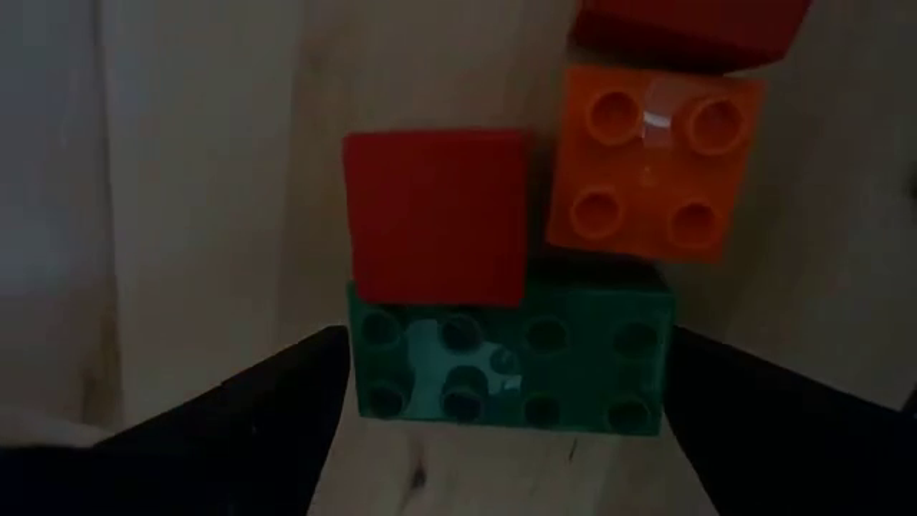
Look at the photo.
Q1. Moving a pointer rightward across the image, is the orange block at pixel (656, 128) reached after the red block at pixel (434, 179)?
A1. yes

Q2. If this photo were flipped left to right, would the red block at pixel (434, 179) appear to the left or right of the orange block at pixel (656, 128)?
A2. right

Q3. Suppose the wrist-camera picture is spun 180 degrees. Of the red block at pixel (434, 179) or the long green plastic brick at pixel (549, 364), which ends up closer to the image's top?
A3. the long green plastic brick

